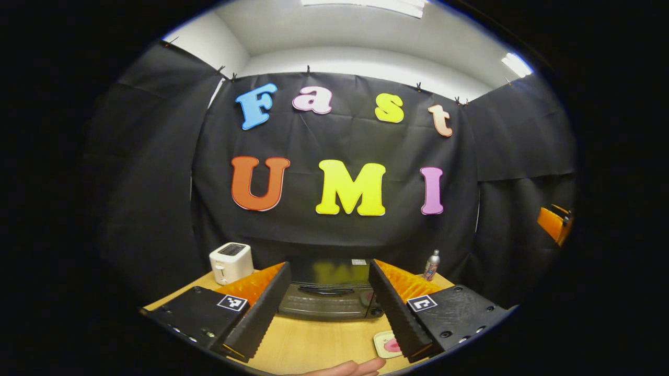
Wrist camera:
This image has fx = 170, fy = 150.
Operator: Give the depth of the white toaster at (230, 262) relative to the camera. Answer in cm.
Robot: The depth of the white toaster at (230, 262) is 43.3 cm.
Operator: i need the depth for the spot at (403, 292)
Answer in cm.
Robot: From the look of it, the spot at (403, 292) is 8.2 cm from the camera.
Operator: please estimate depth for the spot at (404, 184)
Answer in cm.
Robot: From the lens, the spot at (404, 184) is about 77.3 cm away.
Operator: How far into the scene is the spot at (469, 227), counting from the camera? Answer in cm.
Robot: From the lens, the spot at (469, 227) is about 74.8 cm away.
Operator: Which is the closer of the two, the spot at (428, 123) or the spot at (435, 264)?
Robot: Of the spot at (428, 123) and the spot at (435, 264), the one in front from the camera's view is the spot at (435, 264).
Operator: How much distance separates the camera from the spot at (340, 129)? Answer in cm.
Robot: In camera coordinates, the spot at (340, 129) has a depth of 80.1 cm.
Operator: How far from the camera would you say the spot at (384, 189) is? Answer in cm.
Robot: In this image, the depth of the spot at (384, 189) is roughly 77.7 cm.
